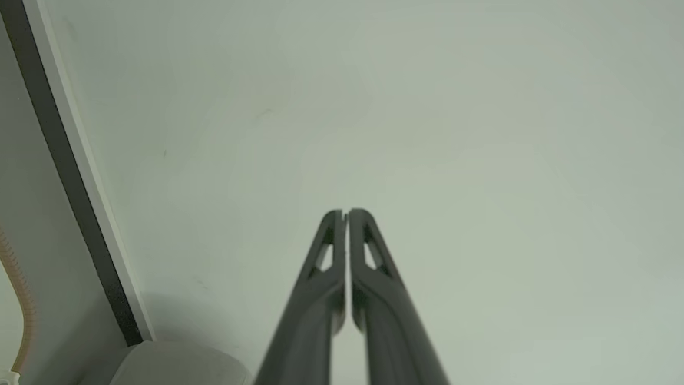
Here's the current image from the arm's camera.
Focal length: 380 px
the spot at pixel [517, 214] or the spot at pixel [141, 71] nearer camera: the spot at pixel [141, 71]
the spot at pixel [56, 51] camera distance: 0.543 m
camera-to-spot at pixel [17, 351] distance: 0.401 m
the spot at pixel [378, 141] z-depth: 0.614 m
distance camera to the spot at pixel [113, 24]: 0.527 m
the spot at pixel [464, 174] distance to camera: 0.644 m
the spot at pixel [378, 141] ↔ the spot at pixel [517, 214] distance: 0.296 m
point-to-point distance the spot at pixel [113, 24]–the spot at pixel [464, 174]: 0.592 m
